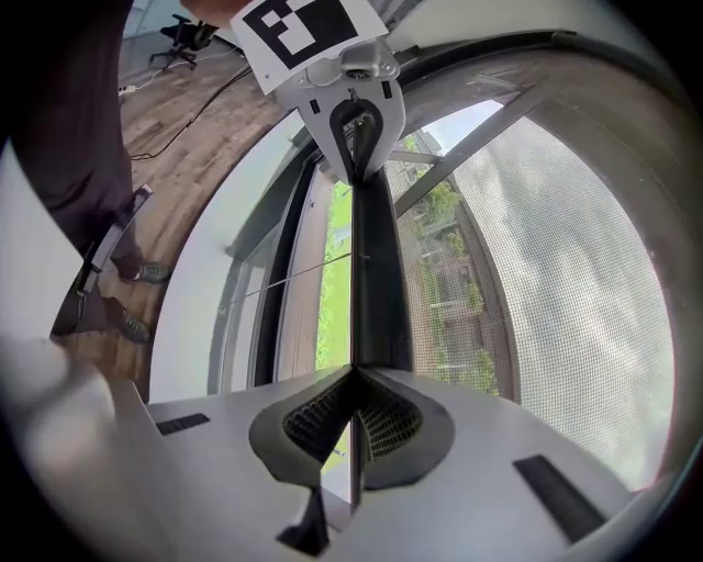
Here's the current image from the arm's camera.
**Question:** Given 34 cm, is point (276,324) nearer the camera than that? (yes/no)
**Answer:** yes

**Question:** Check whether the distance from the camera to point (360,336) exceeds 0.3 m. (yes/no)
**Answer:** no

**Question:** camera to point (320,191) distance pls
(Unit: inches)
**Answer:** 16.4 in

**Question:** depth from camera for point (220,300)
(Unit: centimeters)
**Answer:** 83.0 cm

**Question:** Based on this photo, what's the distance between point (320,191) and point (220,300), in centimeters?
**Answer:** 89.0 cm

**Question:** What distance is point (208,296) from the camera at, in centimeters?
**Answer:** 77.6 cm

